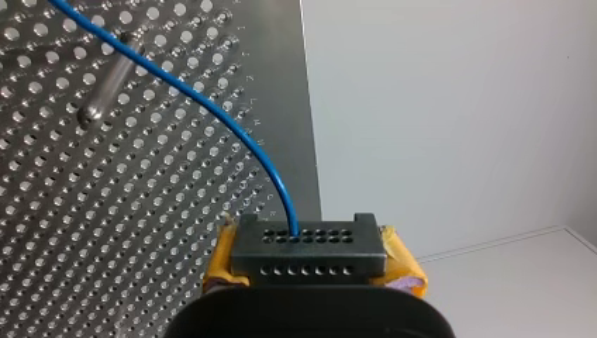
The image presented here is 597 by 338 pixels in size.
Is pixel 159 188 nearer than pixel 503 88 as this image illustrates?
Yes

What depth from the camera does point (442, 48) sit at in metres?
1.10

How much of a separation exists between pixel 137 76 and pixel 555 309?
129.2 cm

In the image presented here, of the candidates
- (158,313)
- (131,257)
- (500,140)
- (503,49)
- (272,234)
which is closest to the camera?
(272,234)

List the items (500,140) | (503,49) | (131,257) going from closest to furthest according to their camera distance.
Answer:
(131,257) → (503,49) → (500,140)

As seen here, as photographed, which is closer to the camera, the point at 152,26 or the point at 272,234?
the point at 272,234

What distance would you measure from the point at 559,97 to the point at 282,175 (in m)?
1.17

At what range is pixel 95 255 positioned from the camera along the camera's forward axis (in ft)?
1.34

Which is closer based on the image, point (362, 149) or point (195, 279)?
point (195, 279)

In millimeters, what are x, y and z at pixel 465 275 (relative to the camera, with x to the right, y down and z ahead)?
(525, 301, 1355)

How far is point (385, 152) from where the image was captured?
47.89 inches

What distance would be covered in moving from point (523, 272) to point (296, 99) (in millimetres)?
1245

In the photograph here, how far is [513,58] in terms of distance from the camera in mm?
1160

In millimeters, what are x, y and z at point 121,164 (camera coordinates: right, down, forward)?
(-157, -15, 374)

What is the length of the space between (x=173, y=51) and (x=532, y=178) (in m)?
1.35

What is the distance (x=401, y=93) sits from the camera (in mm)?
1138

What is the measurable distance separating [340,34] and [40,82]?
0.81 meters

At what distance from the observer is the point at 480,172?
132.5cm

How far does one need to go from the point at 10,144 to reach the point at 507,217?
1.45 meters

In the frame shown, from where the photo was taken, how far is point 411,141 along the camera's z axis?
1218mm

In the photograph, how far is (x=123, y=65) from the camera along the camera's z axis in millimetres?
261

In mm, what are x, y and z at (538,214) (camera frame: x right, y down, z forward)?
(817, 116, 1461)

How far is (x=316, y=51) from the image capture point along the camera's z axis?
3.379 ft
